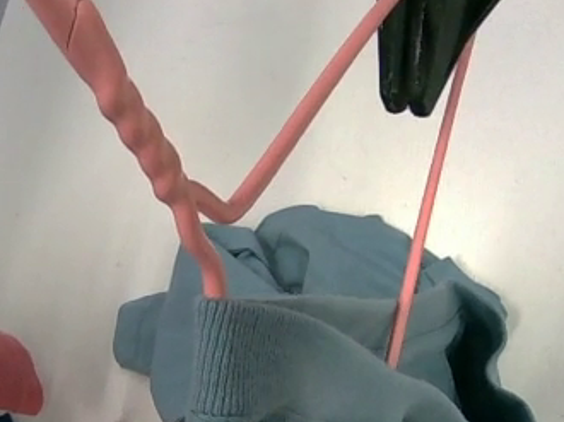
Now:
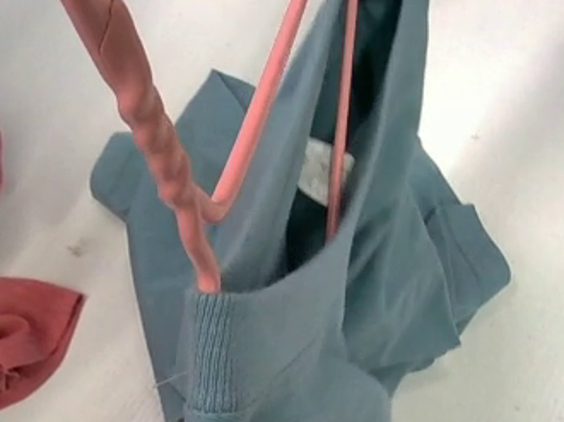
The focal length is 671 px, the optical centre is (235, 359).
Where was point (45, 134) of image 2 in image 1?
[61, 332]
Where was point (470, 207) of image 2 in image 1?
[447, 259]
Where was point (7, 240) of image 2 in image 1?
out of view
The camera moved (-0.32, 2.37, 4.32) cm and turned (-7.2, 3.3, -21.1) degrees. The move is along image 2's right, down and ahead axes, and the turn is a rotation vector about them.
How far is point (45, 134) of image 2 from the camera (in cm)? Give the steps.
Same point in image 1: (61, 332)
Lens distortion: small
With the camera's turn undone = (61, 332) rotated by (7.2, -3.3, 21.1) degrees = (54, 177)
Shift in y = 177 - 134 = 43 px
Pixels from centre = 177 - 359 = -182 px
Depth = (focal length × move down - pixels from centre × move ahead) / shift = (671 × 2.37 - (-182) × 4.32) / 43 = (1590.27 - (-786.24)) / 43 = 2376.51 / 43 = 55.3 cm
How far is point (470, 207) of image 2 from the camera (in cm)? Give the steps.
Same point in image 1: (447, 259)
Lens distortion: small
With the camera's turn undone = (447, 259) rotated by (7.2, -3.3, 21.1) degrees = (447, 252)
Shift in y = 252 - 207 = 45 px
Pixels from centre = 252 - 359 = -107 px
Depth = (focal length × move down - pixels from centre × move ahead) / shift = (671 × 2.37 - (-107) × 4.32) / 45 = (1590.27 - (-462.24)) / 45 = 2052.51 / 45 = 45.6 cm
